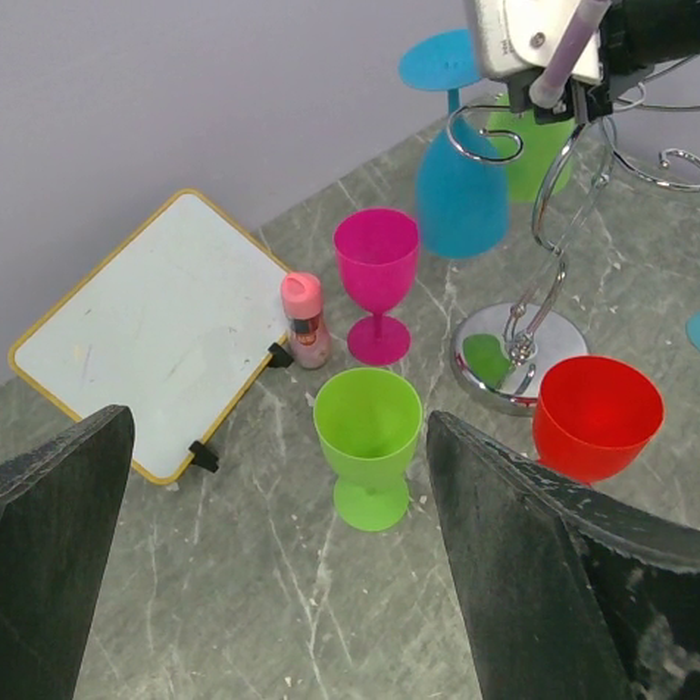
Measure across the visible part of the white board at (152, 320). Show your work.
True size ≈ 20.8 cm
Edges: (93, 271), (241, 392)
Apparent size = √((241 − 93)² + (392 − 271)²) = 191 px
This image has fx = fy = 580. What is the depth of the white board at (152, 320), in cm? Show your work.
Depth = focal length × true size / apparent size = 580 × 20.8 / 191 = 63.2 cm
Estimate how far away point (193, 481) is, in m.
0.61
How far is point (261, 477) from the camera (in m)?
0.61
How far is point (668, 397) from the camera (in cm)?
59.2
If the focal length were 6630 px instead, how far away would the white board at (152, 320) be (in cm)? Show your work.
Depth = focal length × true size / apparent size = 6630 × 20.8 / 191 = 722.0 cm
